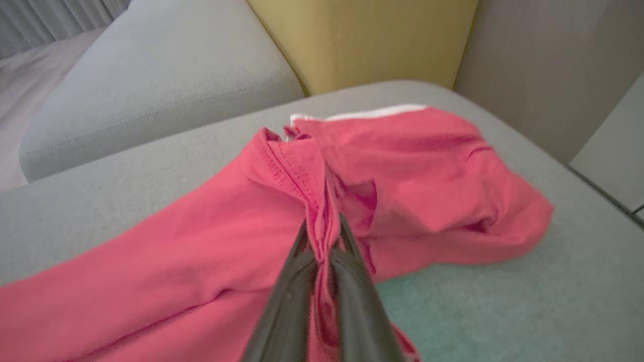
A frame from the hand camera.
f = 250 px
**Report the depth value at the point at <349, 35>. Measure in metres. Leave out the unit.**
0.391

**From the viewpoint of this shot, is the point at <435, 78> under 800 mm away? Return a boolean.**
true

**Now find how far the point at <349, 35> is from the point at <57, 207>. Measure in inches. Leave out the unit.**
17.2

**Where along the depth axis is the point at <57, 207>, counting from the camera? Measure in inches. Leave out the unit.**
9.1

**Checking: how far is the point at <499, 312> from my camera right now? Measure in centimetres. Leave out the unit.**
14.6

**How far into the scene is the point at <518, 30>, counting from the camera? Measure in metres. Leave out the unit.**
0.393

